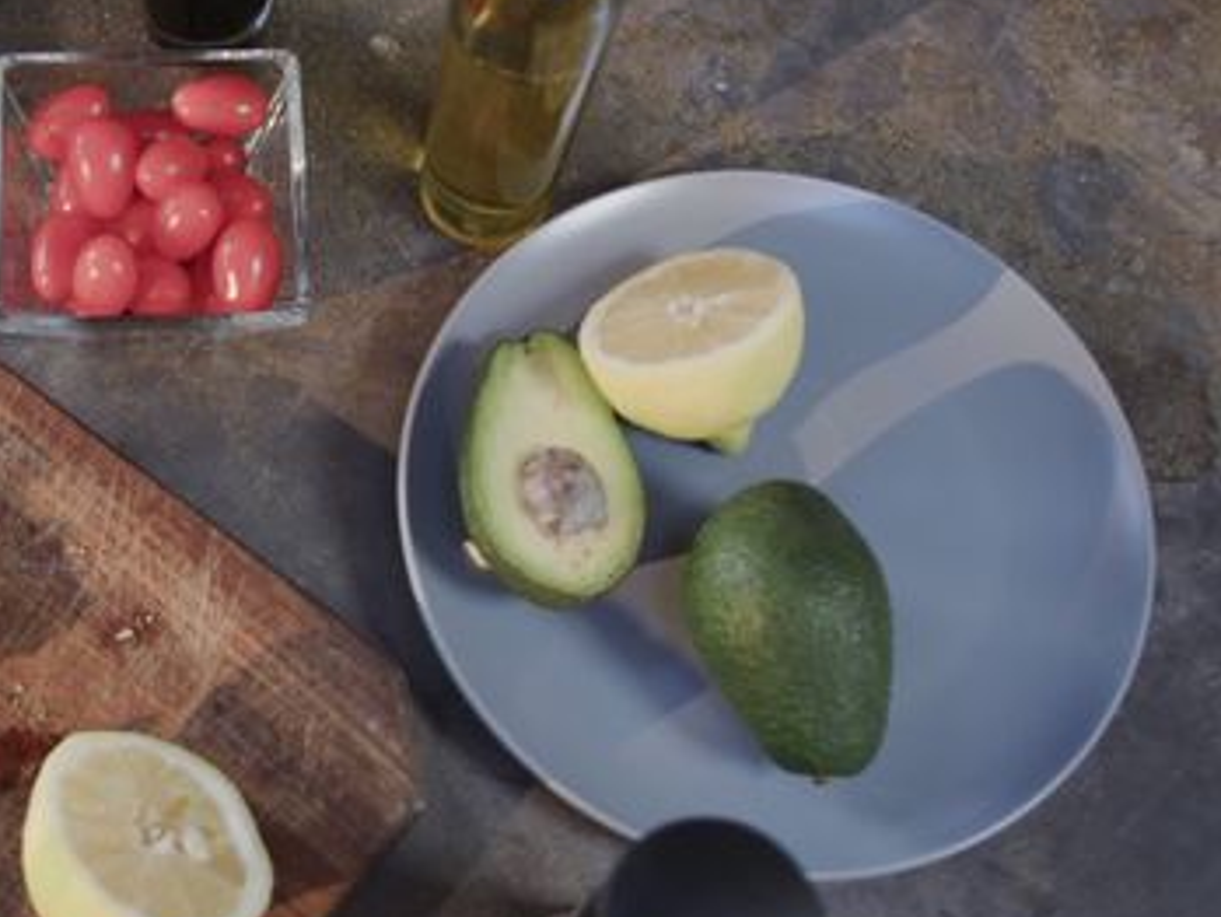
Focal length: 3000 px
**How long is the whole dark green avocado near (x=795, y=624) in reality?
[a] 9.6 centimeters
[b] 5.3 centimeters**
a

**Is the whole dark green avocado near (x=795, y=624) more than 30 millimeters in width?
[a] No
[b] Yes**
b

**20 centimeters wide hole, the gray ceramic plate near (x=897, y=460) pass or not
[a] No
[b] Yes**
a

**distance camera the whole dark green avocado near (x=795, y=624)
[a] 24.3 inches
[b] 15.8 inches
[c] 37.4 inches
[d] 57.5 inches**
c

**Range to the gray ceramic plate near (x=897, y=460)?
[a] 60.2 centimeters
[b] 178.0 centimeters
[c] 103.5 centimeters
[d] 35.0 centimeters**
c

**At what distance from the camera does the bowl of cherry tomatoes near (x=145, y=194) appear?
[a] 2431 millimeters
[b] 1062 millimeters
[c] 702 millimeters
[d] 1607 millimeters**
b

